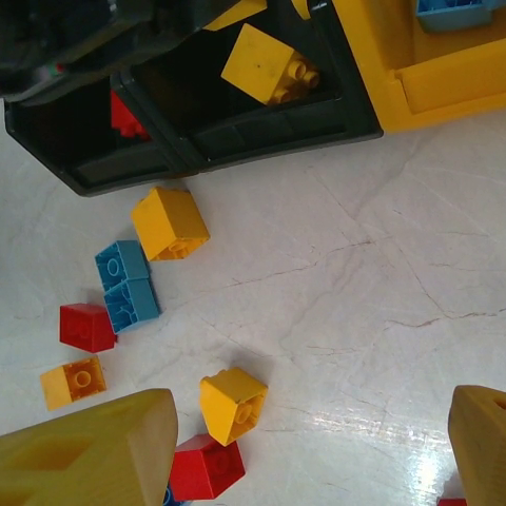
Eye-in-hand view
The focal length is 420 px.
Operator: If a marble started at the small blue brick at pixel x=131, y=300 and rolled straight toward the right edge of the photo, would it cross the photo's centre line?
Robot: yes
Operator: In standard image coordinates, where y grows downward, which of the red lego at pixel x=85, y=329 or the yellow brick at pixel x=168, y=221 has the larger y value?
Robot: the red lego
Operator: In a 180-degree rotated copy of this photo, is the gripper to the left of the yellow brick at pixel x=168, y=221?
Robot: yes
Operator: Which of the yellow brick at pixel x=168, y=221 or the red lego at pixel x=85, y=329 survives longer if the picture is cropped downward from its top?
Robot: the red lego
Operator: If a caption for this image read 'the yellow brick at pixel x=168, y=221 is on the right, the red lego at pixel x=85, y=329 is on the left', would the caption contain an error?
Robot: no
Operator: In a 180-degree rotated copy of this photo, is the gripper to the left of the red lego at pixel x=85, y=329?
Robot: yes
